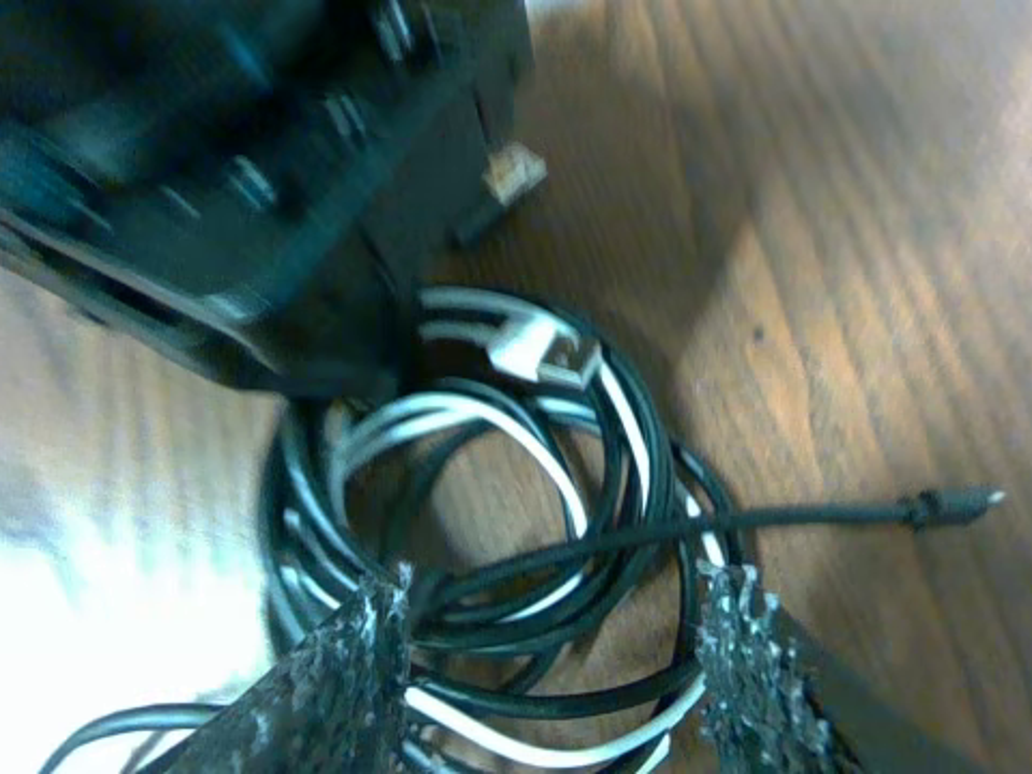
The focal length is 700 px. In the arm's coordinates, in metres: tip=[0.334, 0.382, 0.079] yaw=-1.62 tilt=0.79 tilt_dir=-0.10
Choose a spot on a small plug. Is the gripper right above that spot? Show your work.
Small plug: at (942, 506)
Spot straight below the gripper: (528, 642)
Error right in the image ≈ 0.114 m
Error up in the image ≈ 0.036 m
Image right, in the arm's axes = (cos(yaw), sin(yaw)) = (cos(-1.62), sin(-1.62)) = (-0.049, -0.999)
Image up, in the arm's axes = (-sin(yaw), cos(yaw)) = (0.999, -0.049)
Move = error right × image right + error up × image up = 0.114 × (-0.049, -0.999) + 0.036 × (0.999, -0.049) = (0.030, -0.116) m
New position = tip + move = (0.334, 0.382) + (0.030, -0.116) = (0.364, 0.266) m
Distance to move = √(0.030² + (-0.116)²) = 0.120 m
Lined up (within 0.02 m)? 0.120 ≥ 0.02, so no
